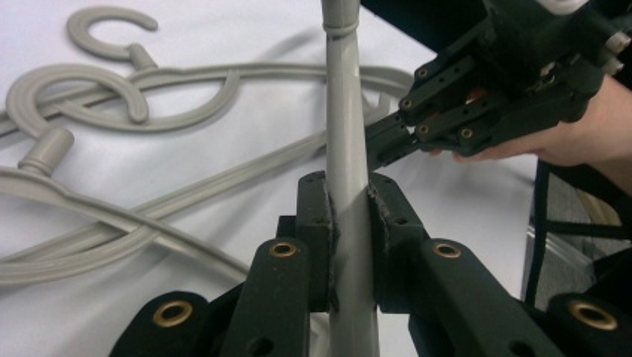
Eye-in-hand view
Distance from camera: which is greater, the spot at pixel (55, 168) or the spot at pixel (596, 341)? The spot at pixel (55, 168) is further away.
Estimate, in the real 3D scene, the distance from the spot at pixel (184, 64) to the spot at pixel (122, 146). Close to 93 mm.
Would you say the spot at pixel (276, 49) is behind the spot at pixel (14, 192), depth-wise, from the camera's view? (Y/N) Y
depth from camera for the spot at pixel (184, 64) Around 257 mm.
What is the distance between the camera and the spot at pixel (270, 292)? Estimated at 58 mm.
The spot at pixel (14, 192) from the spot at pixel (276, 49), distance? roughly 227 mm
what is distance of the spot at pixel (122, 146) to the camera That's 198 mm.
